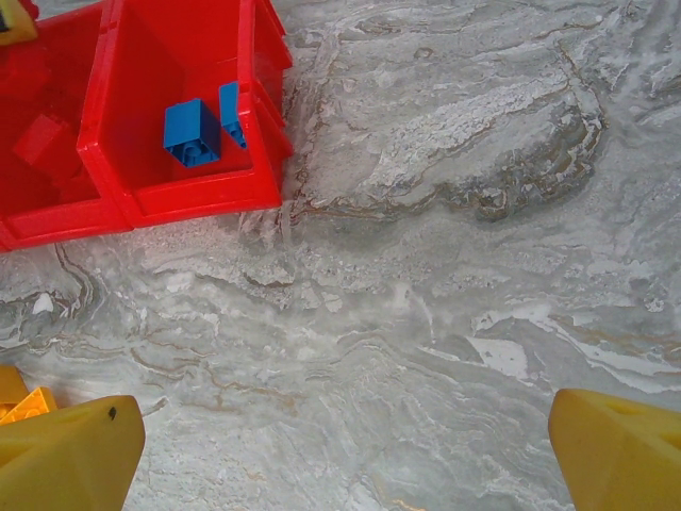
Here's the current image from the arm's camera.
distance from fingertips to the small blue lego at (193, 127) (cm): 29
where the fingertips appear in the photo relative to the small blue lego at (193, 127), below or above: below
